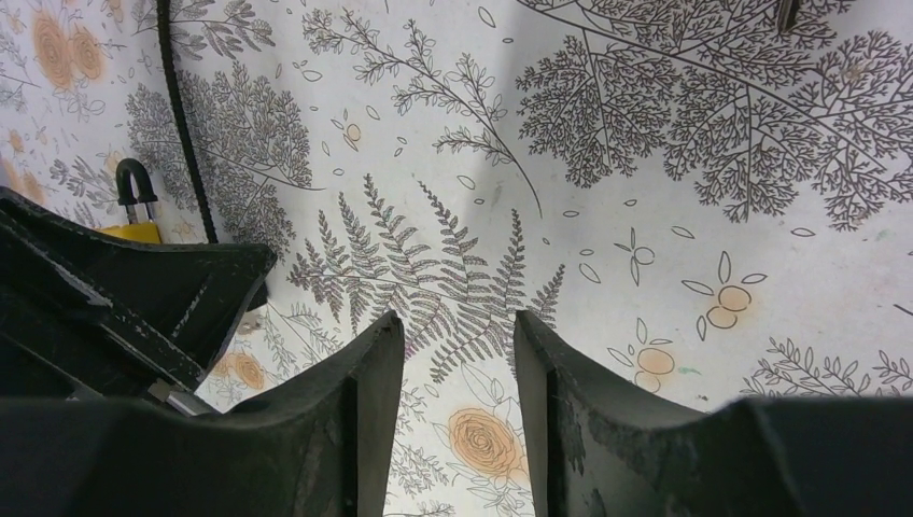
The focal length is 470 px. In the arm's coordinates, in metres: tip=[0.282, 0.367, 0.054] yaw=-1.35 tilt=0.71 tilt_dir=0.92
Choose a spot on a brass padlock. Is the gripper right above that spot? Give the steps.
Brass padlock: pixel (128, 167)
Going straight down, the gripper lands at: (518, 272)
Error right in the picture ≈ -0.253 m
Error up in the picture ≈ 0.029 m
Picture right, in the arm's axes = (cos(yaw), sin(yaw)) = (cos(-1.35), sin(-1.35)) = (0.219, -0.976)
Picture up, in the arm's axes = (-sin(yaw), cos(yaw)) = (0.976, 0.219)
Move = error right * picture right + error up * picture up = -0.253 * (0.219, -0.976) + 0.029 * (0.976, 0.219) = (-0.027, 0.253) m
Goal = tip + move = (0.282, 0.367) + (-0.027, 0.253) = (0.255, 0.620) m
Length of the move = sqrt((-0.027)^2 + 0.253^2) = 0.254 m
Lined up (within 0.02 m)? 0.254 >= 0.02, so no
